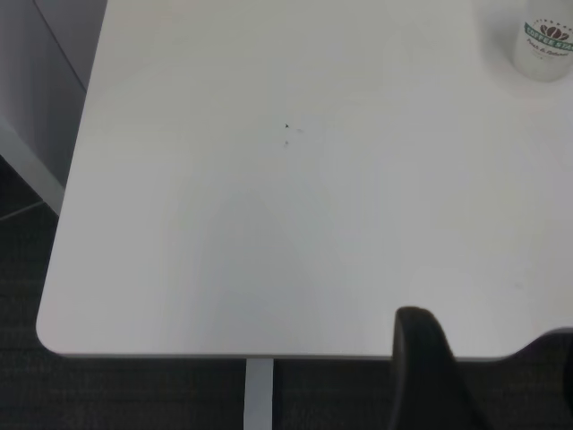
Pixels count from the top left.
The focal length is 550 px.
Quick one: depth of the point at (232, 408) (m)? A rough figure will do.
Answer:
1.2 m
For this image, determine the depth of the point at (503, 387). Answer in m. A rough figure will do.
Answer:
1.2 m
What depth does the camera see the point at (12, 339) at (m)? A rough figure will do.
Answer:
1.3 m
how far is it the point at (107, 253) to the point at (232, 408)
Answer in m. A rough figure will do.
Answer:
0.8 m
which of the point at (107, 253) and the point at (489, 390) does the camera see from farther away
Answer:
The point at (489, 390)
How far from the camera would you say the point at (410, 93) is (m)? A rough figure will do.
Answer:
0.6 m
